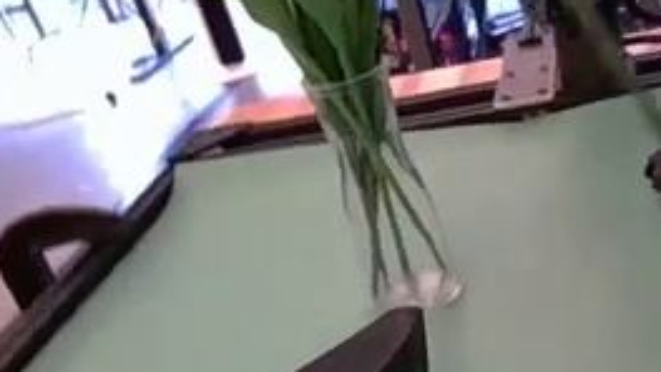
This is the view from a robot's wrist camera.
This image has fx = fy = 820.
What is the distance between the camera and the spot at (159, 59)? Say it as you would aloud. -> Four hundred fifty-two centimetres
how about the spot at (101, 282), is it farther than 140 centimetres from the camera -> No
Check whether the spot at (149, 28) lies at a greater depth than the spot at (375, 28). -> Yes
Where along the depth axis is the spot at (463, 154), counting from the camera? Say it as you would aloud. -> Sixty-three centimetres
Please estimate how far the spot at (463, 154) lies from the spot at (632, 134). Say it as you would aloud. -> Thirteen centimetres
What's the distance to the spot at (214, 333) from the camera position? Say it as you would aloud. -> Fifty-one centimetres
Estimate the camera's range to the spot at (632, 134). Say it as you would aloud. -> Fifty-seven centimetres
